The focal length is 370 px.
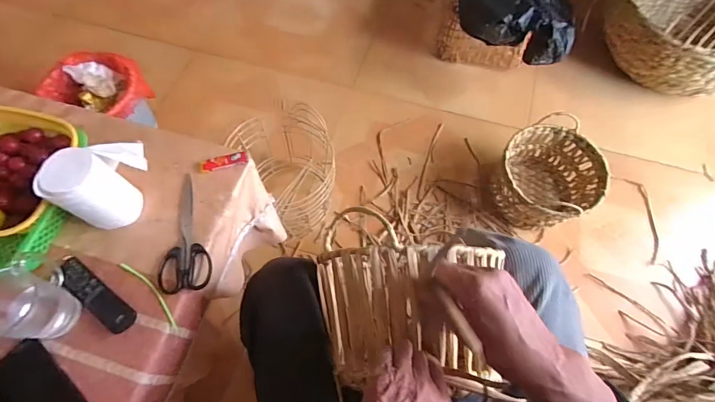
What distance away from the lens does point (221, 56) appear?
126.3 centimetres

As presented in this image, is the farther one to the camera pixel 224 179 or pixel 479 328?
pixel 224 179

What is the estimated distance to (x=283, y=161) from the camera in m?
1.082

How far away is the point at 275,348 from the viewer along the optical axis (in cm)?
50.7

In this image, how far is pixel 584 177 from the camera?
1033 millimetres

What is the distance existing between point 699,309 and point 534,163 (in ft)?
1.759

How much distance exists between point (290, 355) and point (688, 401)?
0.877m

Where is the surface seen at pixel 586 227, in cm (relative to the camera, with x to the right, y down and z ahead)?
(71.7, 8.3, 117.0)

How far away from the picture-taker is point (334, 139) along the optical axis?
1187 millimetres

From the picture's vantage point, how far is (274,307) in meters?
0.521

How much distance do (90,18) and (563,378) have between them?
180.5cm

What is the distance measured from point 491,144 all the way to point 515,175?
0.120 metres

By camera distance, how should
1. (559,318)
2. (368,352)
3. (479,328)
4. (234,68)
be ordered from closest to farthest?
(479,328)
(368,352)
(559,318)
(234,68)

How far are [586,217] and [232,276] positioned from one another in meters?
1.031

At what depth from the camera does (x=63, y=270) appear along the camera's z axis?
1.792ft

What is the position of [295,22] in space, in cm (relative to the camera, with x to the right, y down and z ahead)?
(-22.3, -64.4, 135.1)

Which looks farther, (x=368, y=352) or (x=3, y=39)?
(x=3, y=39)

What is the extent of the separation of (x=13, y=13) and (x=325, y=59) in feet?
3.902

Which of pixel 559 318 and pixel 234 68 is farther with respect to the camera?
pixel 234 68

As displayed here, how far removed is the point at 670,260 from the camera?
1002mm

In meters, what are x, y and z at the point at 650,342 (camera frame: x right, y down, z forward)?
(0.709, 0.343, 0.906)

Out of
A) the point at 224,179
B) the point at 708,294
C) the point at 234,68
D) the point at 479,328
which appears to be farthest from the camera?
the point at 234,68

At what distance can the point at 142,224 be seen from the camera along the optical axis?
602 mm
